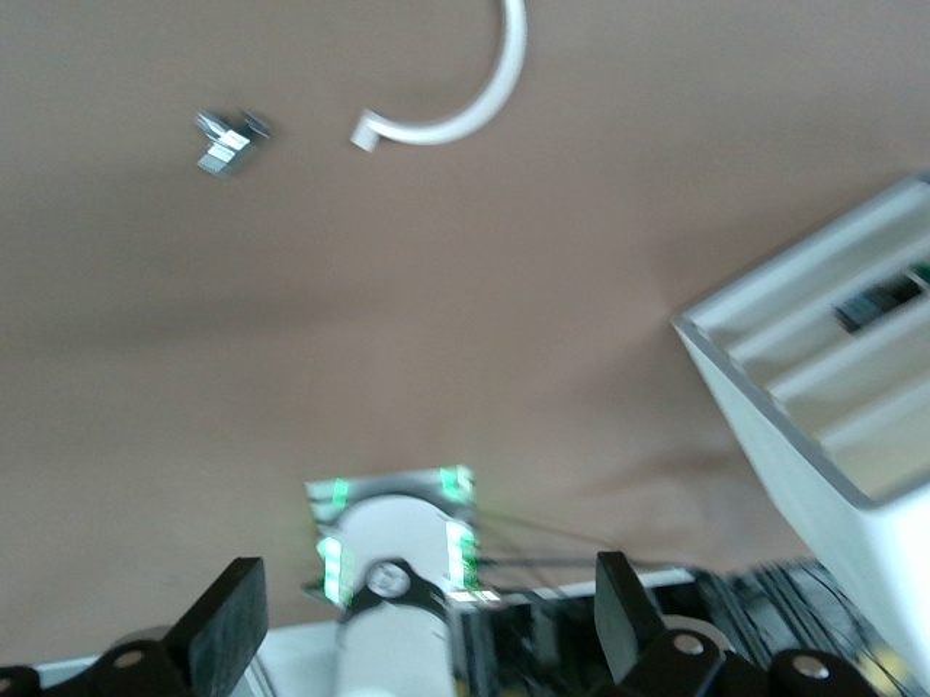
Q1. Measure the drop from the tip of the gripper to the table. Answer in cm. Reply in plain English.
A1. I'd estimate 40 centimetres.

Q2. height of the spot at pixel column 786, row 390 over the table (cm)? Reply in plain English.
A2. It's 16 centimetres up.

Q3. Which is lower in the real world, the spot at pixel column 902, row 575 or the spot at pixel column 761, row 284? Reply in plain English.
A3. It's the spot at pixel column 761, row 284.

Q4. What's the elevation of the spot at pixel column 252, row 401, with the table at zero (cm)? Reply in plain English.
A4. It's 0 centimetres up.

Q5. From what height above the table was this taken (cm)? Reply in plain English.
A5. The camera is at 51 centimetres.

